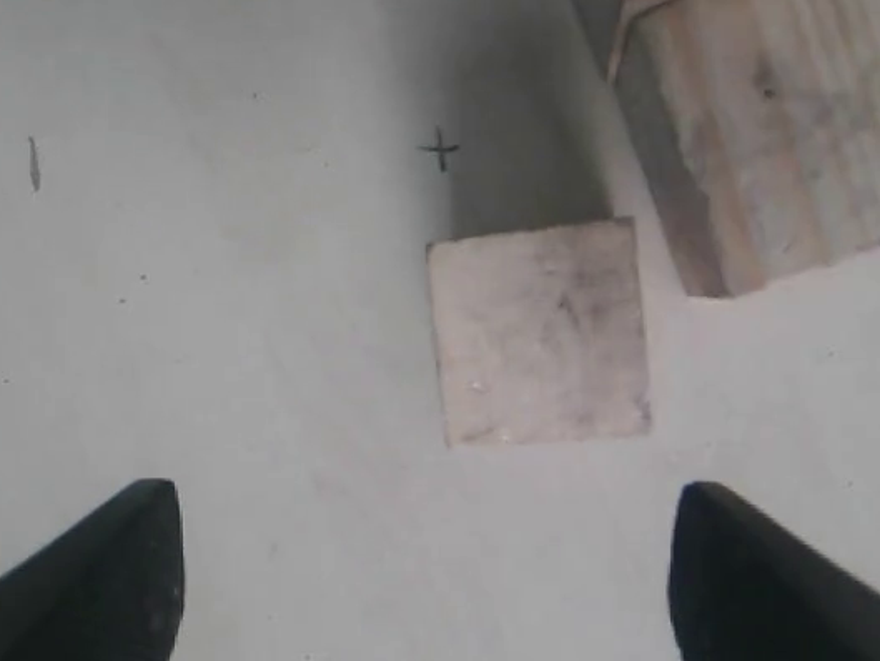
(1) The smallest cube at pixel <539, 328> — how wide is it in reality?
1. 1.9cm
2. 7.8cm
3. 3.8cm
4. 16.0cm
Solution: 3. 3.8cm
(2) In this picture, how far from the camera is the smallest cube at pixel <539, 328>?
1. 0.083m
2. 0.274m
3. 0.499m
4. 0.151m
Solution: 4. 0.151m
